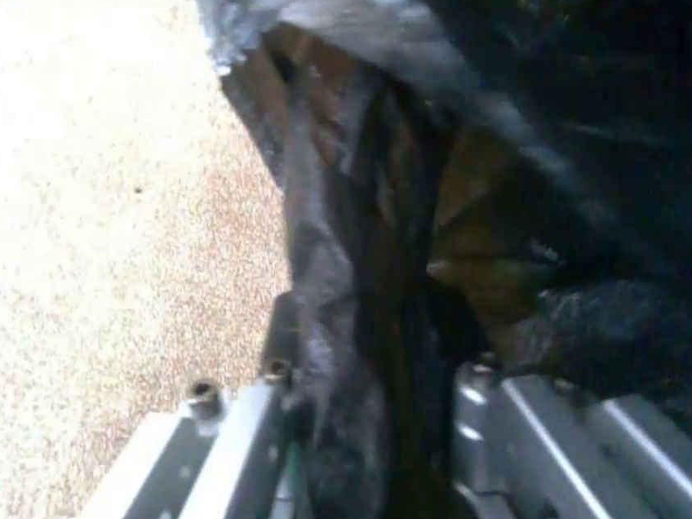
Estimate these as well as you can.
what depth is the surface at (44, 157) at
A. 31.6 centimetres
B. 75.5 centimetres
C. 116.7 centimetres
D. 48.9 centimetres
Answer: A
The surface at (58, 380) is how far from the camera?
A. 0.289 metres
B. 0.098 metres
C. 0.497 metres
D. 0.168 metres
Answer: A
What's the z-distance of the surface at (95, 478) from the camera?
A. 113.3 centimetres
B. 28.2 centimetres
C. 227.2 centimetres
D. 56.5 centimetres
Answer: B
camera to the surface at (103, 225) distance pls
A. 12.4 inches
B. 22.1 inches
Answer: A
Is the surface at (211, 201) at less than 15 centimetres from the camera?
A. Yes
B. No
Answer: B
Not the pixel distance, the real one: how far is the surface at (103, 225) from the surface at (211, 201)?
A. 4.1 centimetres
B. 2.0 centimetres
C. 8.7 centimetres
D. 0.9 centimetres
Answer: C
